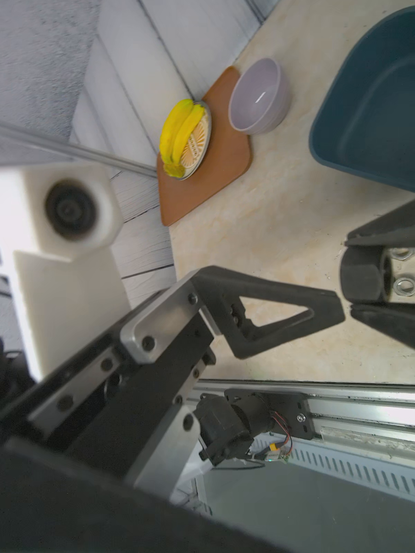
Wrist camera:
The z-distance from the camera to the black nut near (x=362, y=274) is 0.07 metres.
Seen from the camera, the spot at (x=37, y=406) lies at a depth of 0.08 metres.
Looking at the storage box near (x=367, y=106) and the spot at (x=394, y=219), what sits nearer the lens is the spot at (x=394, y=219).
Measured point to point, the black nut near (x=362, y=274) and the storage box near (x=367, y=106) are 0.37 metres apart.
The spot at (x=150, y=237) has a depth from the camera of 0.80 metres.
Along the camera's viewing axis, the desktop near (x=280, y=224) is 0.42 metres out.
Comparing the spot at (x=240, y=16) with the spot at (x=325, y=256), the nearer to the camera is the spot at (x=325, y=256).
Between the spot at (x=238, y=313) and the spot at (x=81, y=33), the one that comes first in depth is the spot at (x=238, y=313).
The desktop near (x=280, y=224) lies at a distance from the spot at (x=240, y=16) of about 0.44 metres.
